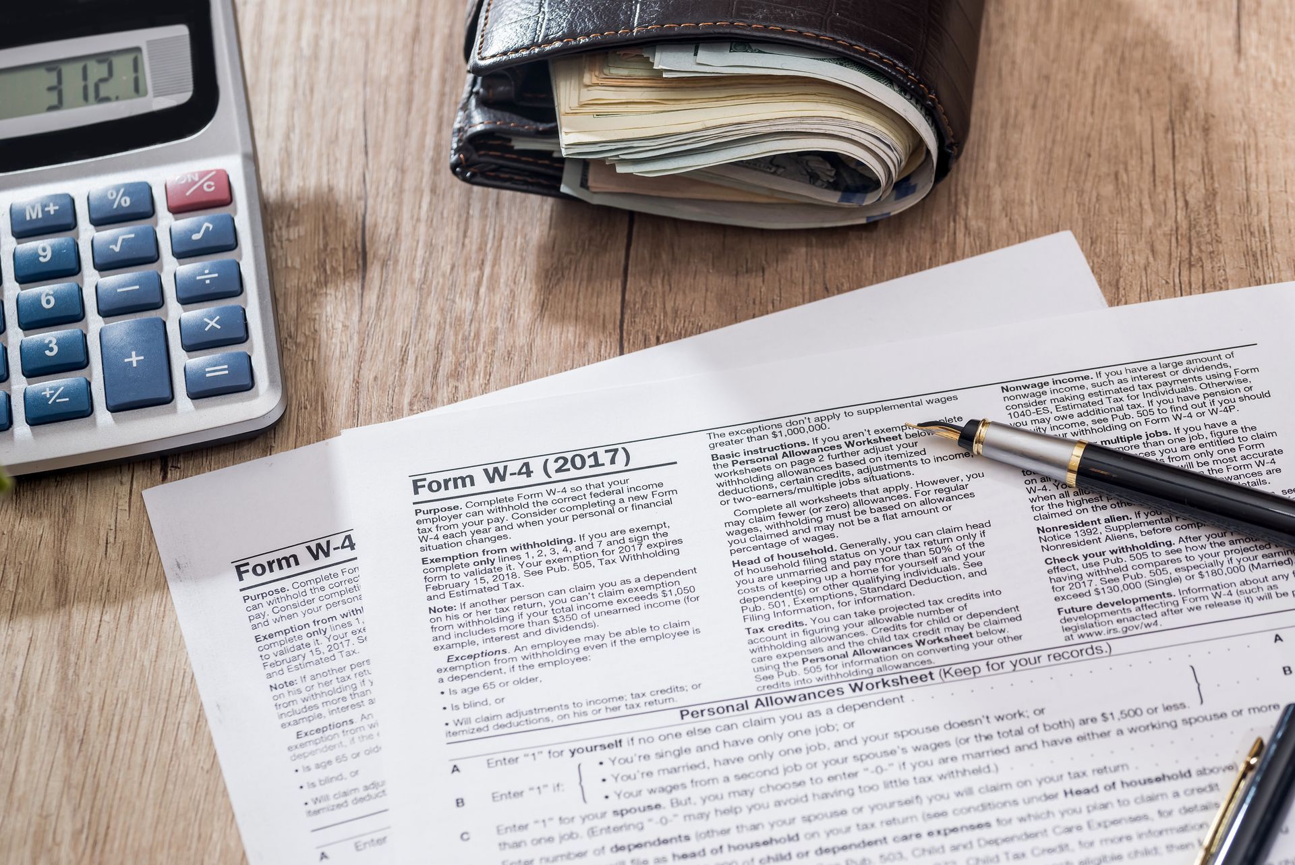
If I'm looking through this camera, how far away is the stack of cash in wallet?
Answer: 312 millimeters
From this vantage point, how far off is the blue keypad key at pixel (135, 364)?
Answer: 316 millimeters
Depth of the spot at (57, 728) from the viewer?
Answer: 303 millimeters
